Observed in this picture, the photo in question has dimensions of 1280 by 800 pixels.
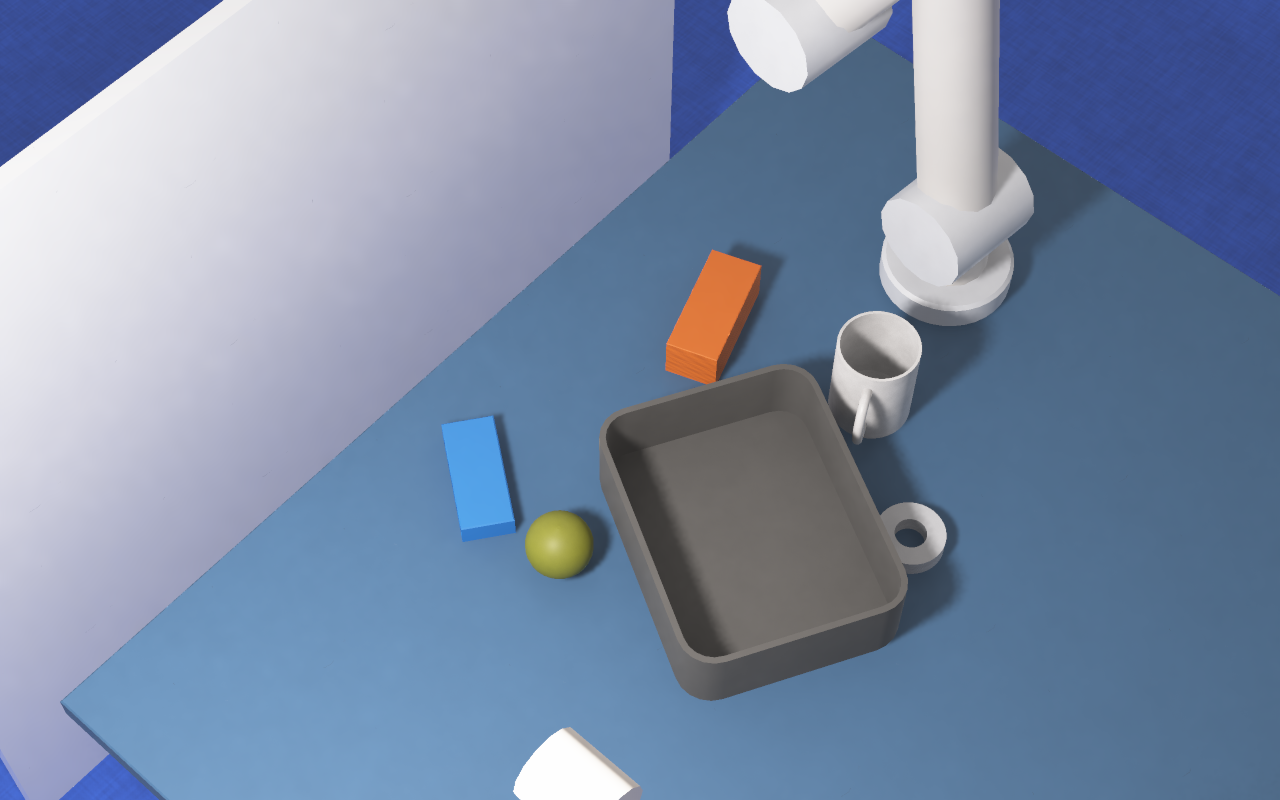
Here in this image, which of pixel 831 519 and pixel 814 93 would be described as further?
pixel 814 93

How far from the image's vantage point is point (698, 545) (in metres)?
2.132

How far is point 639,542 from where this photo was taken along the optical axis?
204.6 centimetres

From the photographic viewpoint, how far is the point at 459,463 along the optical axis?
7.065ft

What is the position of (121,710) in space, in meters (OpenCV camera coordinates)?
(-0.487, 0.292, 2.035)

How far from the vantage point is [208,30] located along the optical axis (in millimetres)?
2047

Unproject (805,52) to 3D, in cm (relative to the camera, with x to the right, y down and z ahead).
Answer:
(15.3, -32.1, 199.9)

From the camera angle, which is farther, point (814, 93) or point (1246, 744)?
point (814, 93)

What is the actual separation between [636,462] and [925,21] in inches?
20.64

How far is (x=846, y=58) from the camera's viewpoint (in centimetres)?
248.2

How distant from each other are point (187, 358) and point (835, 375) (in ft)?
2.328

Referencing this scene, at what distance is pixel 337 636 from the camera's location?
6.819 ft

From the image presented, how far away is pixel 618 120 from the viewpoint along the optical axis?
9.266 feet

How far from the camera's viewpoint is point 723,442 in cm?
219.7

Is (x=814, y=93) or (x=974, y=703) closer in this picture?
(x=974, y=703)

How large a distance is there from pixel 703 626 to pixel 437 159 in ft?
2.373

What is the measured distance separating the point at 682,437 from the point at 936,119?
0.408 metres
